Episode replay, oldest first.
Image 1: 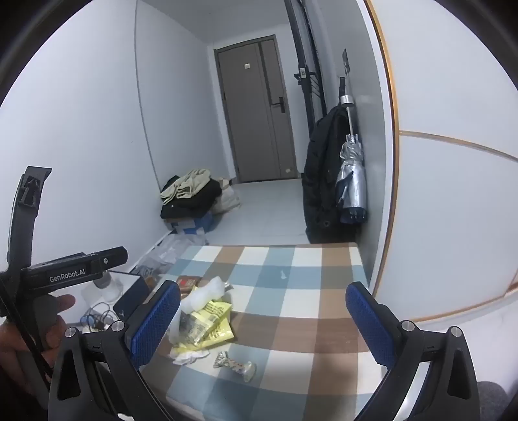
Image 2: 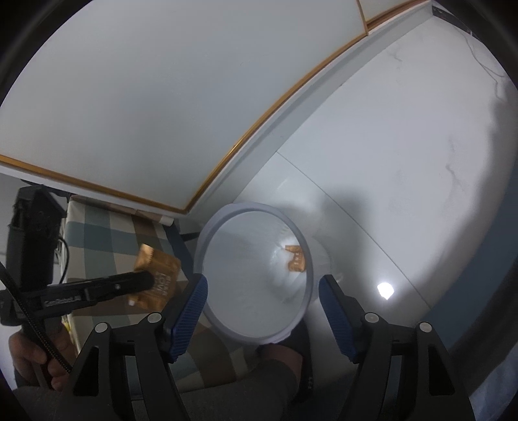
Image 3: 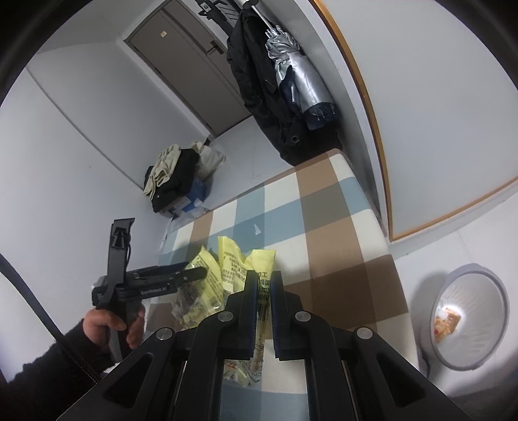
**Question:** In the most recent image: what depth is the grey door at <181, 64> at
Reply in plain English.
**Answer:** The camera sees the grey door at <181, 64> at a depth of 162.6 cm.

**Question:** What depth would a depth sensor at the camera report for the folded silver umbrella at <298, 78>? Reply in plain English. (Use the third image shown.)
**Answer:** From where the picture was taken, the folded silver umbrella at <298, 78> is about 27.6 cm away.

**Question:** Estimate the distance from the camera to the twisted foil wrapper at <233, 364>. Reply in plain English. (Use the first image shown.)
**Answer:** Along the camera's viewing axis, the twisted foil wrapper at <233, 364> is 22.1 cm out.

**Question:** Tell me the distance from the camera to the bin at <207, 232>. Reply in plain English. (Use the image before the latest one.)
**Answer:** Relative to the camera, the bin at <207, 232> sits at a depth of 31.8 cm.

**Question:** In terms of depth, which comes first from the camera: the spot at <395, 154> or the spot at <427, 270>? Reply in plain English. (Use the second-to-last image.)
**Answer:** The nearer to the camera, of the spot at <395, 154> and the spot at <427, 270>, is the spot at <427, 270>.

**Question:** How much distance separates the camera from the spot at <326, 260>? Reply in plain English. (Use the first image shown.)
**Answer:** From the lens, the spot at <326, 260> is about 40.1 cm away.

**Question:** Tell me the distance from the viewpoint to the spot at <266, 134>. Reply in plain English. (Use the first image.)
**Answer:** The z-distance from the camera to the spot at <266, 134> is 237.8 cm.

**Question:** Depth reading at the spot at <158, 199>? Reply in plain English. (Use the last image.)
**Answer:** The distance from the camera to the spot at <158, 199> is 120.1 cm.

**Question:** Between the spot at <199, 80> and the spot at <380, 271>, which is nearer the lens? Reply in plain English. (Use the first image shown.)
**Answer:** Of the spot at <199, 80> and the spot at <380, 271>, the one nearer the lens is the spot at <380, 271>.

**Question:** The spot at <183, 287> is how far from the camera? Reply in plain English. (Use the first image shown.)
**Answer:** In camera coordinates, the spot at <183, 287> has a depth of 37.7 cm.

